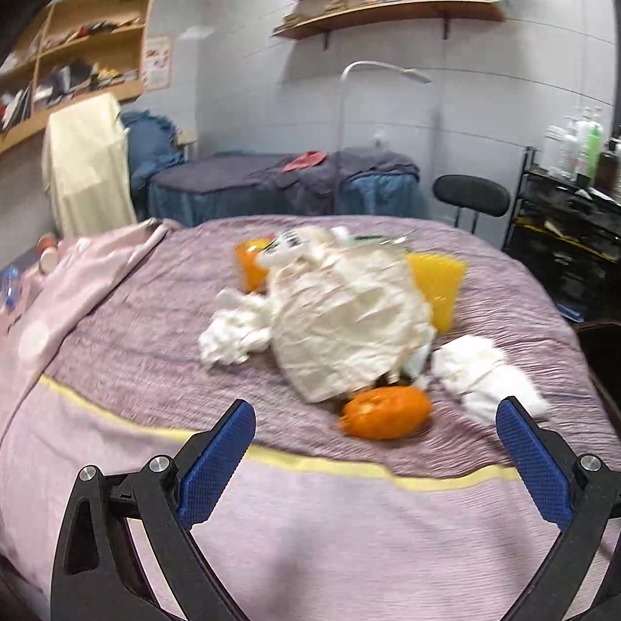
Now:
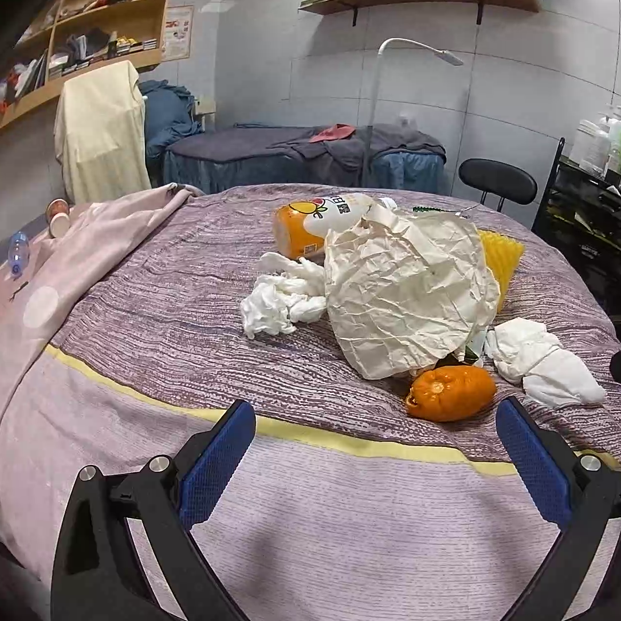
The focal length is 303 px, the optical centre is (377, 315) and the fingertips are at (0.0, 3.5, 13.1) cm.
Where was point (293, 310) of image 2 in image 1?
[244, 341]
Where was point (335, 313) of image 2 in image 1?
[277, 343]
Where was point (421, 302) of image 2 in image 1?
[353, 329]
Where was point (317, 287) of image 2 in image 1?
[264, 320]
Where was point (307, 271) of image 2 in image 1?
[255, 305]
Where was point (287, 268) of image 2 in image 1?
[241, 303]
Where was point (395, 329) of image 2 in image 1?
[330, 355]
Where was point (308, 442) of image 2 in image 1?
[248, 457]
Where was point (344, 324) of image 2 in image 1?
[285, 353]
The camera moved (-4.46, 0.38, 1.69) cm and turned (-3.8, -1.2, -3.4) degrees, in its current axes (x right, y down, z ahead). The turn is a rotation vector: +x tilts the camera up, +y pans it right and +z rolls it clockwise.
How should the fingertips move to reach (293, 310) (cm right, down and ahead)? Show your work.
Same point in image 1: (244, 341)
Lens distortion: too large to triangulate
Estimated depth ≈ 22.4 cm
Right of the camera = (x - centre x) * depth / focal length = (293 - 377) * 22.4 / 303 = -6.2 cm
Down from the camera = (y - centre y) * depth / focal length = (310 - 315) * 22.4 / 303 = -0.4 cm
Offset = (right, down, depth) - fingertips = (-6.2, -0.4, 22.4) - (0.0, 3.5, 13.1) = (-6.2, -3.9, 9.3) cm
Between the fingers? no
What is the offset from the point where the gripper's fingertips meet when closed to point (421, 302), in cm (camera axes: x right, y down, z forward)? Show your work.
Same point in image 1: (353, 329)
Lens distortion: small
Corrected for the turn = (353, 329) rotated by (3.8, 1.2, 3.4) degrees = (359, 308)
Shift in x = 359 - 421 = -62 px
Pixels from centre = 359 - 377 = -18 px
Depth = (focal length * move right - pixels from centre * move ahead) / shift = (303 * (-4.46) - (-18) * 1.69) / (-62) = (-1351.38 - (-30.42)) / (-62) = -1320.96 / (-62) = 21.3 cm
Right of the camera = (x - centre x) * depth / focal length = (421 - 377) * 21.3 / 303 = 3.1 cm
Down from the camera = (y - centre y) * depth / focal length = (302 - 315) * 21.3 / 303 = -0.9 cm
Offset = (right, down, depth) - fingertips = (3.1, -0.9, 21.3) - (0.0, 3.5, 13.1) = (3.1, -4.4, 8.2) cm
Between the fingers? no
